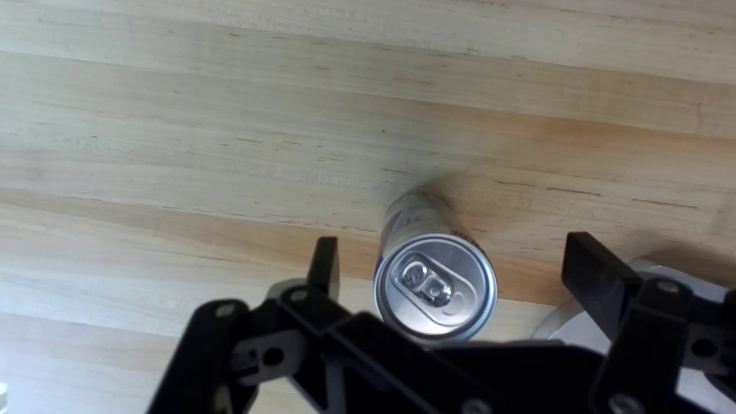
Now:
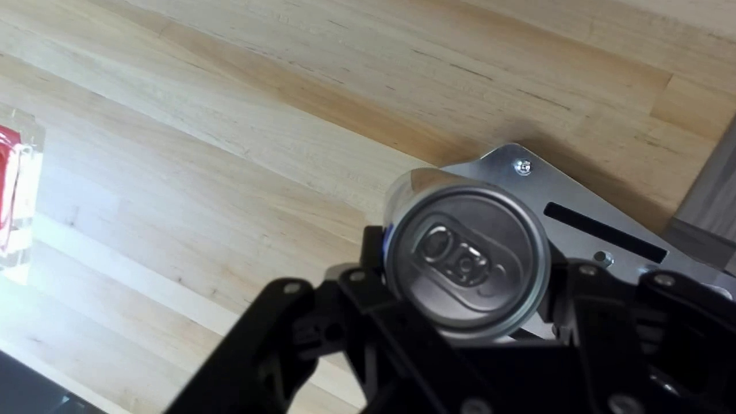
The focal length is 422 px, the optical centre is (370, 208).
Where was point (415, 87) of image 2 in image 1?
[509, 223]
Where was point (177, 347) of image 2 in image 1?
out of view
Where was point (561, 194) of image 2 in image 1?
hidden
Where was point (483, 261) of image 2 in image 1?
moved
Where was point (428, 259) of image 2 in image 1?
moved
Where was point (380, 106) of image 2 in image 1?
hidden
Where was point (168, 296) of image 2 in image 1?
out of view
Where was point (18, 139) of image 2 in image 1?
out of view
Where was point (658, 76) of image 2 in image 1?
out of view
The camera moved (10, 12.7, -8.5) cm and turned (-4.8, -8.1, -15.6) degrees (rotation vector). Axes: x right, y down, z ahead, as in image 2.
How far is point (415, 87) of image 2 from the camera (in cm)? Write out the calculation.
In image 1: (509, 223)
Lens distortion: small
Without the rotation = (509, 223) rotated by (4.8, 8.1, 15.6) degrees = (573, 235)
Disparity in x = 573 - 415 = 158 px
Pixels from centre = 573 - 370 = 203 px
Depth = (focal length · move right - pixels from centre · move ahead) / disparity = (422 · 10 - 203 · (-8.5)) / 158 = (4220 - (-1725.5)) / 158 = 5945.5 / 158 = 37.6 cm
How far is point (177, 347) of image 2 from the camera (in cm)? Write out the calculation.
In image 1: out of view, so can't triangulate
Estimated depth ≈ 50.0 cm
